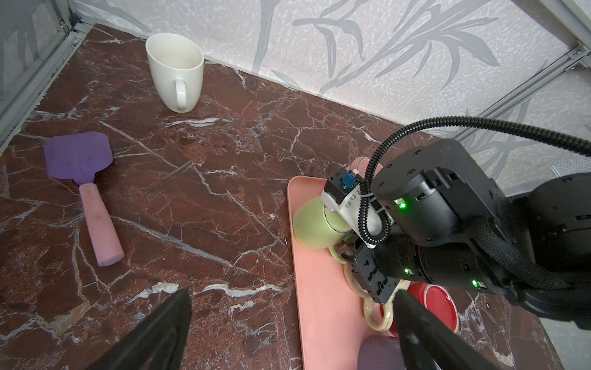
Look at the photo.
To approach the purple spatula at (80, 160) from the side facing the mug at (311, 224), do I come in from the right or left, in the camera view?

right

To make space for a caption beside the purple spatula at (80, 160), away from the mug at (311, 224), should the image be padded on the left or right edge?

left

